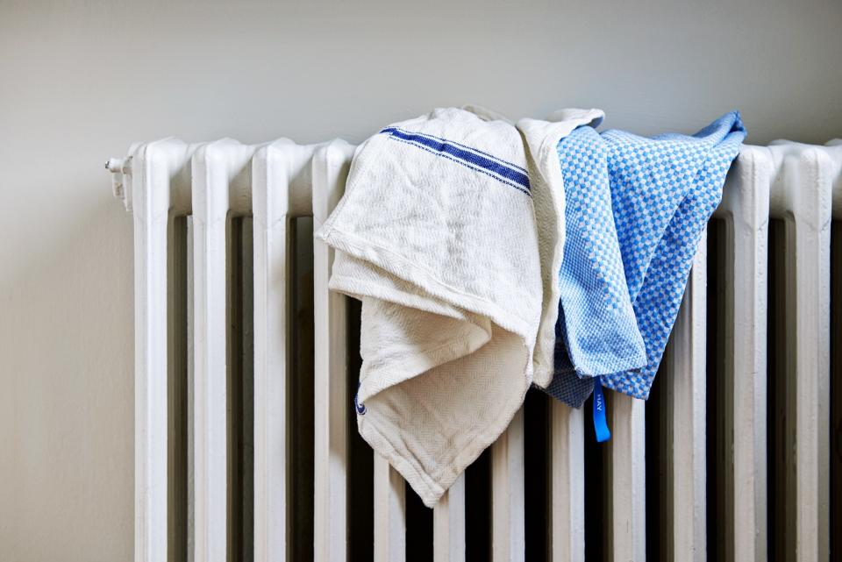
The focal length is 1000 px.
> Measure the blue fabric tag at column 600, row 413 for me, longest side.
About 2.2 inches.
